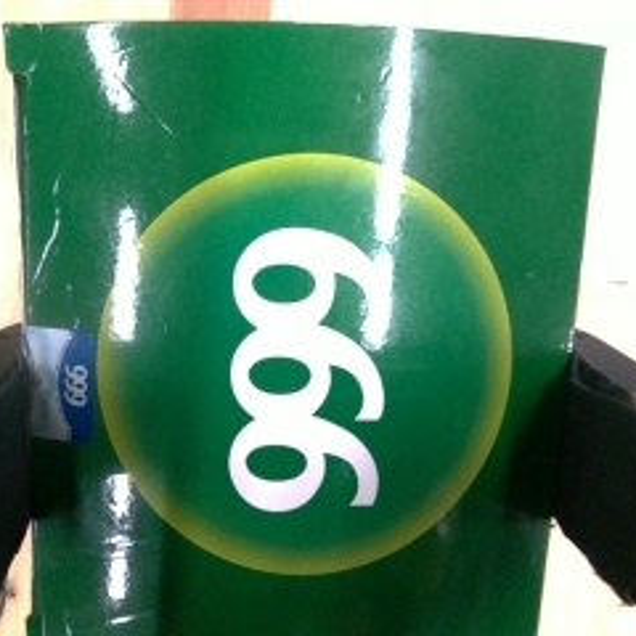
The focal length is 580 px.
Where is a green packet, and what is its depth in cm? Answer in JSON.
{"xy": [303, 186], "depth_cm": 7.0}
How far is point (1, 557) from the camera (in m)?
0.074
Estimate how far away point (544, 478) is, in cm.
8.1
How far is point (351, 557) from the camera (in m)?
0.077
